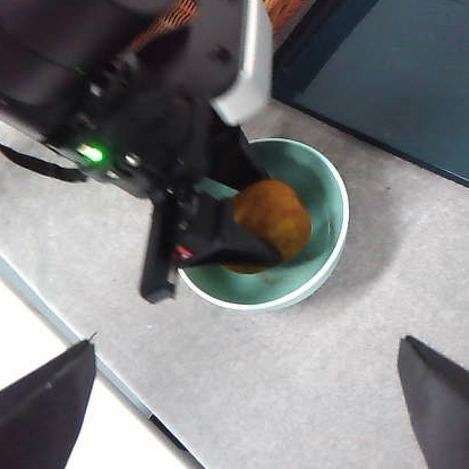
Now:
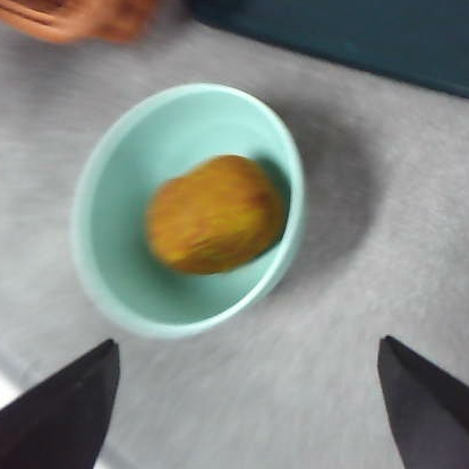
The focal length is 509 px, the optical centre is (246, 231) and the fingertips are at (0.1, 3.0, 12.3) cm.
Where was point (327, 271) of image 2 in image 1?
[348, 294]
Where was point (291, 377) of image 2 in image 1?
[308, 369]
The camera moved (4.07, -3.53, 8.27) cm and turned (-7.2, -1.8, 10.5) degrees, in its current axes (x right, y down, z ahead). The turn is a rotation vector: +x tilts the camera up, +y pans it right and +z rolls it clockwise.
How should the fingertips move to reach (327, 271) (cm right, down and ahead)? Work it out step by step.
Same point in image 1: (348, 294)
Lens distortion: small
With the camera's turn undone = (348, 294) rotated by (7.2, 1.8, -10.5) degrees = (368, 209)
Disparity in y = 209 - 271 = -62 px
Pixels from centre = 209 - 231 = -22 px
Depth = (focal length · move down - pixels from centre · move ahead) / disparity = (509 · (-3.53) - (-22) · 8.27) / (-62) = (-1796.77 - (-181.94)) / (-62) = -1614.83 / (-62) = 26.0 cm
Right of the camera = (x - centre x) · depth / focal length = (327 - 246) · 26.0 / 509 = 4.1 cm
Down from the camera = (y - centre y) · depth / focal length = (271 - 231) · 26.0 / 509 = 2.0 cm
From the fingertips = (right, down, depth) - fingertips = (4.1, 2.0, 26.0) - (0.1, 3.0, 12.3) = (4.0, -1.0, 13.7) cm
Between the fingers? no
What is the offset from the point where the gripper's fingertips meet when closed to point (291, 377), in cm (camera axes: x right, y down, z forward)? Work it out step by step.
Same point in image 1: (308, 369)
Lens distortion: small
With the camera's turn undone = (308, 369) rotated by (7.2, 1.8, -10.5) degrees = (340, 288)
Disparity in y = 288 - 377 = -89 px
Pixels from centre = 288 - 231 = 57 px
Depth = (focal length · move down - pixels from centre · move ahead) / disparity = (509 · (-3.53) - 57 · 8.27) / (-89) = (-1796.77 - 471.39) / (-89) = -2268.16 / (-89) = 25.5 cm
Right of the camera = (x - centre x) · depth / focal length = (291 - 246) · 25.5 / 509 = 2.3 cm
Down from the camera = (y - centre y) · depth / focal length = (377 - 231) · 25.5 / 509 = 7.3 cm
From the fingertips = (right, down, depth) - fingertips = (2.3, 7.3, 25.5) - (0.1, 3.0, 12.3) = (2.2, 4.3, 13.2) cm
Between the fingers? no
